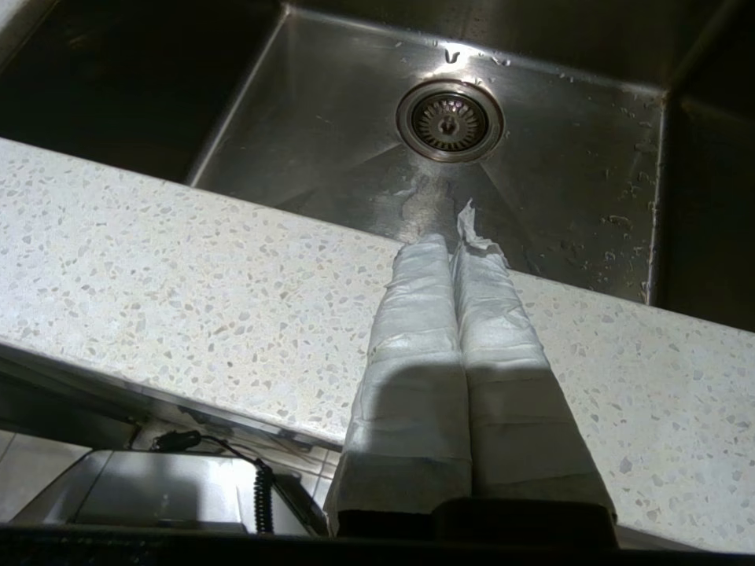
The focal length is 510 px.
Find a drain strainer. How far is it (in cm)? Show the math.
Position in the image: (447, 111)
Edges: (397, 121), (501, 121)
Size in pixels = 501 - 397 = 104 px
Real size ≈ 11.8 cm
Depth = focal length · real size / size in pixels = 510 · 11.8 / 104 = 57.9 cm
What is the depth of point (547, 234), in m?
0.515
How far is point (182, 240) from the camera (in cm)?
23.3
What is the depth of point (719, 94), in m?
0.473
